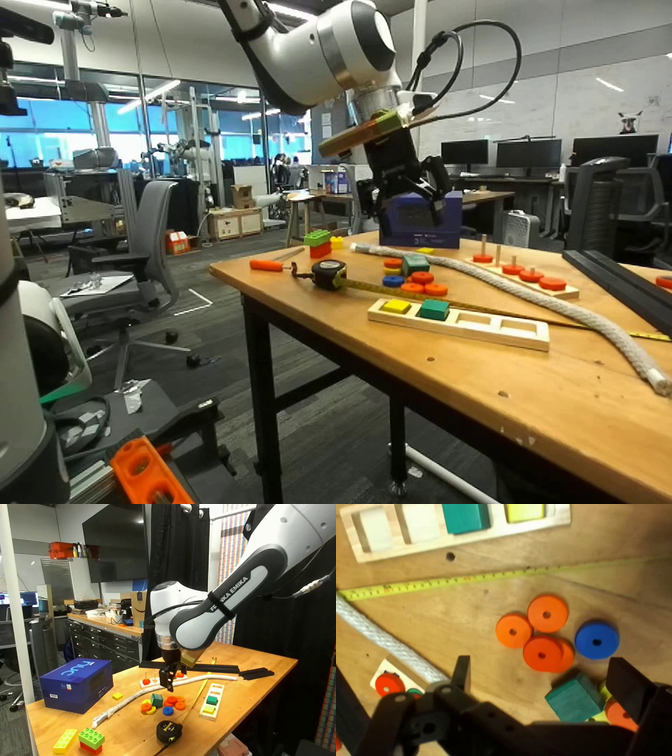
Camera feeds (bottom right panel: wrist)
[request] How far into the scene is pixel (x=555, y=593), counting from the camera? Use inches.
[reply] 9.4 in
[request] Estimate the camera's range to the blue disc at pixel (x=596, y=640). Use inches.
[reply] 9.4 in
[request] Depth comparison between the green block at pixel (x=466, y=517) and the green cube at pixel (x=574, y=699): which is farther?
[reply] the green cube
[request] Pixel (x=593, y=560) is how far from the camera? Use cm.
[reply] 22.2 cm
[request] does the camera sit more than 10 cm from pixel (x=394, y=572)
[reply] yes
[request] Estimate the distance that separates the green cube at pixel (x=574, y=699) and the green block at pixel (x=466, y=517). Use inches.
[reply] 7.4 in
